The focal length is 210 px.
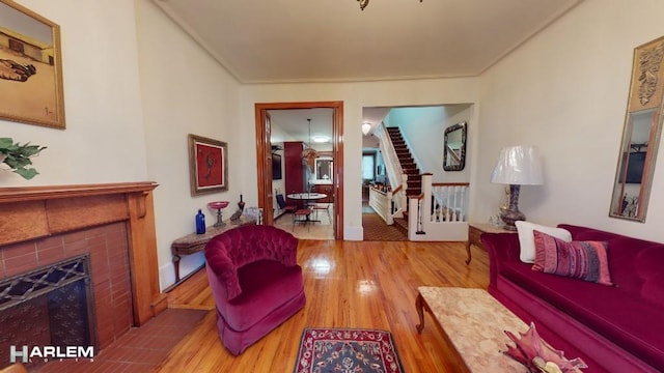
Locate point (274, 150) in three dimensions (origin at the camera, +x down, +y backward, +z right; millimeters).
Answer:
(-1032, -6039, -1660)

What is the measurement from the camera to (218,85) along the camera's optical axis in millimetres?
3193

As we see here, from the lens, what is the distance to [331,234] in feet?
14.5

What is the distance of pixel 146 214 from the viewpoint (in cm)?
185

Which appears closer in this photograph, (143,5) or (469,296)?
(469,296)

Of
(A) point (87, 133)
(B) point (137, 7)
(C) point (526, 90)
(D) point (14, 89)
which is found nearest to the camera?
(D) point (14, 89)

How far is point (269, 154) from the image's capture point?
13.5ft

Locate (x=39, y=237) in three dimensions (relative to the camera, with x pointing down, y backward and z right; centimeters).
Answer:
(30, -124, -173)

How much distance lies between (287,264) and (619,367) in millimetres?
2138

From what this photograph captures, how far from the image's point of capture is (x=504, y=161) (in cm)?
239

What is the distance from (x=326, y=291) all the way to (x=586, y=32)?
364 centimetres

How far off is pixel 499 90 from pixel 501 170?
1612 mm

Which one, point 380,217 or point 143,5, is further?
point 380,217

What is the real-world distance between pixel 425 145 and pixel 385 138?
131 cm

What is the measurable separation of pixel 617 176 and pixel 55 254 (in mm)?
4206

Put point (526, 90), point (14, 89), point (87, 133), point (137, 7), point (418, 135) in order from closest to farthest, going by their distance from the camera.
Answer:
point (14, 89) → point (87, 133) → point (137, 7) → point (526, 90) → point (418, 135)

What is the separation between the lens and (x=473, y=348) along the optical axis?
110 cm

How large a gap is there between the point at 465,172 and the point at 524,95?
5.17 feet

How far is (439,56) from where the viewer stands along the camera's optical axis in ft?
10.1

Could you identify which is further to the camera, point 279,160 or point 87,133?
point 279,160

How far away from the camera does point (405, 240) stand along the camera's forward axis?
3.94m

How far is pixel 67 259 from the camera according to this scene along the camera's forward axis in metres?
1.37

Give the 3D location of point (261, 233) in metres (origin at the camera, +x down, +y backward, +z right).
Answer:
(0.47, -2.11, -0.70)
